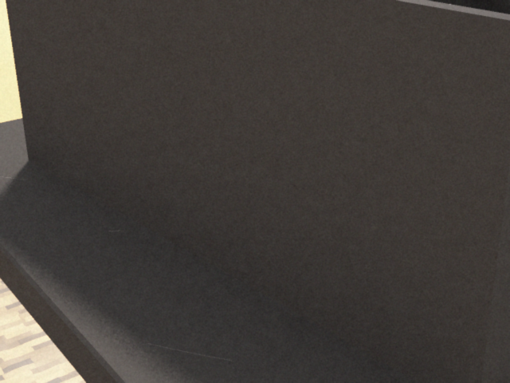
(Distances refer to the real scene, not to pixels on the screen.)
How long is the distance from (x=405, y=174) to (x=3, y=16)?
169.4 centimetres

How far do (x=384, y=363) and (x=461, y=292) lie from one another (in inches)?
2.63

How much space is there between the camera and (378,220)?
35.5 centimetres

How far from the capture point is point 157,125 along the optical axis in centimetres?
46.5

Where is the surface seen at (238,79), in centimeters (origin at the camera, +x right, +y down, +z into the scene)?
(-0.8, -5.6, 39.8)

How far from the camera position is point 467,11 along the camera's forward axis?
29.2cm

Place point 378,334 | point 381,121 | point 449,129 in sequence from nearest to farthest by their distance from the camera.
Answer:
point 449,129
point 381,121
point 378,334

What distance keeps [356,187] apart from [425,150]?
0.04 m

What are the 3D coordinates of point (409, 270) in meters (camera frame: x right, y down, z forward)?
(0.068, 0.035, 0.350)

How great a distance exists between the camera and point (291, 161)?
1.269 ft

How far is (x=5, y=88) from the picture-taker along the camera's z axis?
1.91m

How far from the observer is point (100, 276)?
0.46 m

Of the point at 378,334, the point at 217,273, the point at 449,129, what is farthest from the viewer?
the point at 217,273

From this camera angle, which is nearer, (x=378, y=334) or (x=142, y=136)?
(x=378, y=334)

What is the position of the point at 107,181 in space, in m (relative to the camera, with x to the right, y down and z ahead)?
(-0.098, -0.007, 0.531)

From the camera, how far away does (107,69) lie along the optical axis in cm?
48.8

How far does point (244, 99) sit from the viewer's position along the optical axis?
15.72 inches

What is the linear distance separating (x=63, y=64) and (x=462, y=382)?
1.077 ft

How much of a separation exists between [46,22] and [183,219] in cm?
16.8

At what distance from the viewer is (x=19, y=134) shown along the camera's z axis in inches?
26.23

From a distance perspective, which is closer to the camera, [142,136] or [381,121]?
[381,121]

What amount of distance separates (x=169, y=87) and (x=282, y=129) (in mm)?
90
